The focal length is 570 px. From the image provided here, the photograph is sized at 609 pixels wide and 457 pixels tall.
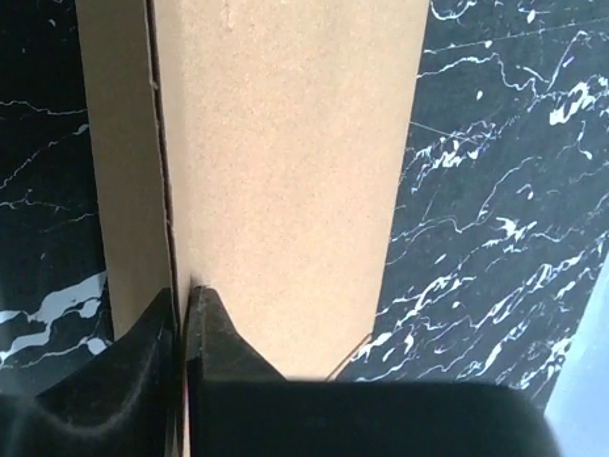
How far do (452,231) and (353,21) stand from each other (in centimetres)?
19.7

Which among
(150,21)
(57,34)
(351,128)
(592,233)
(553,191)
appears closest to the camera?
(150,21)

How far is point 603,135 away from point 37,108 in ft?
1.389

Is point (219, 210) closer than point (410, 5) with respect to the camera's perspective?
Yes

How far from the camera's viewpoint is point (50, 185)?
17.1cm

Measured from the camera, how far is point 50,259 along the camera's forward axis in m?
0.181

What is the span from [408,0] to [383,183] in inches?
3.03

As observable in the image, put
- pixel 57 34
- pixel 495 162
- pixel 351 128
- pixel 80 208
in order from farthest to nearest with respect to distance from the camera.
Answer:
1. pixel 495 162
2. pixel 351 128
3. pixel 80 208
4. pixel 57 34

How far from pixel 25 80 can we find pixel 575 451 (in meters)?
0.749

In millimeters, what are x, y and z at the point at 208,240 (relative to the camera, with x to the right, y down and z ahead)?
(-28, 4, 161)

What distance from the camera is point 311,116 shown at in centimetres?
19.0

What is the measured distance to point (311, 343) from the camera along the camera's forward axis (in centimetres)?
25.1

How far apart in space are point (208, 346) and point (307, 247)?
4.82 inches

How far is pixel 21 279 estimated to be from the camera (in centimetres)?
17.7

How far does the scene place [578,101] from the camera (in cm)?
40.6

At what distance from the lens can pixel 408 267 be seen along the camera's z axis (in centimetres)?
34.8

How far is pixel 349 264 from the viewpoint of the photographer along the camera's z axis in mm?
262

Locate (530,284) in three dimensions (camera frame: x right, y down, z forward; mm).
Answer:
(180, 45, 494)

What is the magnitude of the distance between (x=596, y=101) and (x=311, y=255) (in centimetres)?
29.7

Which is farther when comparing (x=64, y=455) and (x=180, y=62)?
(x=180, y=62)

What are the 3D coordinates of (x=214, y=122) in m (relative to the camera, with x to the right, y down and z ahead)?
(-0.024, -0.028, 0.148)

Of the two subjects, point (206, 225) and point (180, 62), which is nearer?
point (180, 62)

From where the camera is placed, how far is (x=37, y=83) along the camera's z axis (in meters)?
0.155
